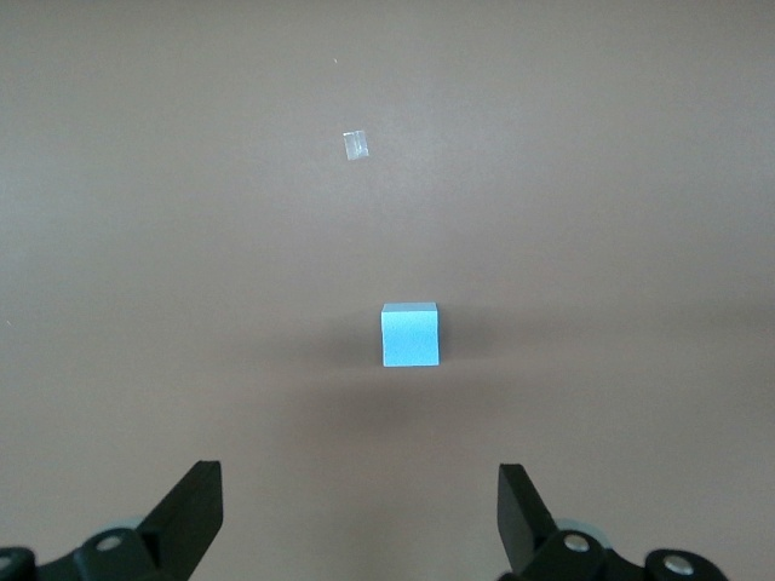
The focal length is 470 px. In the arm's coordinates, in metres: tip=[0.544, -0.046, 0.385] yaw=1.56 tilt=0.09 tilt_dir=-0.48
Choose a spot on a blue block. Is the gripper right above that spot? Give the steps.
Blue block: at (409, 323)
Where the gripper would land: (396, 291)
Error right in the picture ≈ 0.015 m
Error up in the picture ≈ -0.025 m
Picture right, in the arm's axes = (cos(yaw), sin(yaw)) = (cos(1.56), sin(1.56)) = (0.011, 1.000)
Picture up, in the arm's axes = (-sin(yaw), cos(yaw)) = (-1.000, 0.011)
Move = error right × picture right + error up × picture up = 0.015 × (0.011, 1.000) + (-0.025) × (-1.000, 0.011) = (0.025, 0.015) m
Target = tip + move = (0.544, -0.046) + (0.025, 0.015) = (0.569, -0.031) m
Distance to move = √(0.025² + 0.015²) = 0.029 m
Lined up (within 0.02 m)? 0.029 ≥ 0.02, so no
